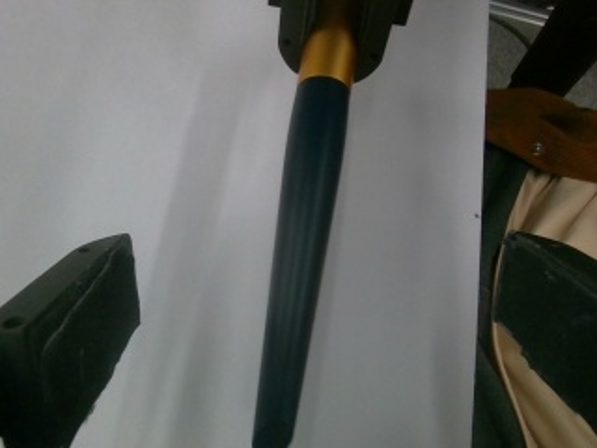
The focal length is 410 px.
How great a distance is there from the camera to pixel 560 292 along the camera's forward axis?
7.6cm

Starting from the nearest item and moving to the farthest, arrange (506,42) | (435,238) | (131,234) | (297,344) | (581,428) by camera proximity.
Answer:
(297,344), (131,234), (435,238), (581,428), (506,42)

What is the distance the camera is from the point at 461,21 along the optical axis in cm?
23.2

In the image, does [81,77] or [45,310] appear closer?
[45,310]

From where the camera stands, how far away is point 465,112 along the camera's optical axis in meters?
0.21

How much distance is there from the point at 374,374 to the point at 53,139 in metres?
0.17

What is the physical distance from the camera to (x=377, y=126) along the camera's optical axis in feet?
0.66

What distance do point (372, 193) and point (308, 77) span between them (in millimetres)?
79

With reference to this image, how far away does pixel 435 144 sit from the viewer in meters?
0.20

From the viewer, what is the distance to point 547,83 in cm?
45.3

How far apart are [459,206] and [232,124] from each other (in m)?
0.11

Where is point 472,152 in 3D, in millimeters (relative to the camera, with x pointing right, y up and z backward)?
(86, 36, -206)

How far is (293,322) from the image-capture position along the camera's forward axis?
9.8 cm

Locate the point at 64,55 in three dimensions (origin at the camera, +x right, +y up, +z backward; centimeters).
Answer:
(-10.8, 7.8, -17.9)

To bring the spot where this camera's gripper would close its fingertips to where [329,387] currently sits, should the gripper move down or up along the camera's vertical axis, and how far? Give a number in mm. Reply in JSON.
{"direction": "down", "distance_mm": 57}

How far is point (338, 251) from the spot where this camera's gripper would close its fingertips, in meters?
0.07

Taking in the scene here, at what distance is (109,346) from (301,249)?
0.05 metres

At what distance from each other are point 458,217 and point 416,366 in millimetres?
71

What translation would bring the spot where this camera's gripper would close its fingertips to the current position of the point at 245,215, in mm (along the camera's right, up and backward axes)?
(-27, 10, -60)

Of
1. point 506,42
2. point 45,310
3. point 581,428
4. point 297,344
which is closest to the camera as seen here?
point 45,310

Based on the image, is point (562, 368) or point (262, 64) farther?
point (262, 64)

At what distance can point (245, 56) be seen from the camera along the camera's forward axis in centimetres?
19.7

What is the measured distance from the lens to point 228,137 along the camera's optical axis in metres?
0.18

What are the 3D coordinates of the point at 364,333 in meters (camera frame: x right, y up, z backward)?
(0.027, -0.045, -0.168)

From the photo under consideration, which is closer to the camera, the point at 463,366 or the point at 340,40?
the point at 340,40

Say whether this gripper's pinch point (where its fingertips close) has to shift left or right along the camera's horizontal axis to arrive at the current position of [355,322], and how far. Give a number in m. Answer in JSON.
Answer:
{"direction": "right", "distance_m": 0.019}

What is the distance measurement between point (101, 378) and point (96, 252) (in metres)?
0.02
